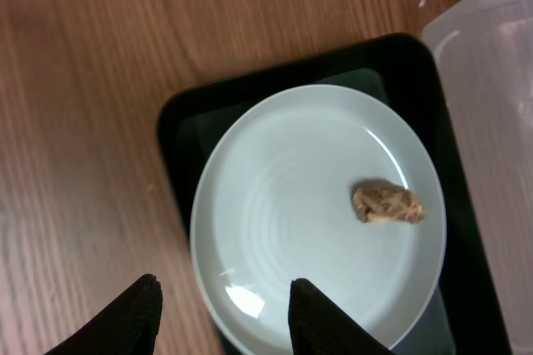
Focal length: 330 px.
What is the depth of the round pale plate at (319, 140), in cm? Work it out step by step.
Real size: about 17.7 cm
Edges: (191, 225), (443, 211)
Size in the image = sqrt((443 - 191)^2 + (225 - 211)^2) = 252 px
Distance = focal length * real size / size in the image = 330 * 17.7 / 252 = 23.2 cm
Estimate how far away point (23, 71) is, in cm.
22.0
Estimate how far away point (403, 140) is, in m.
0.231
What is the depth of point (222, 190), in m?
0.223
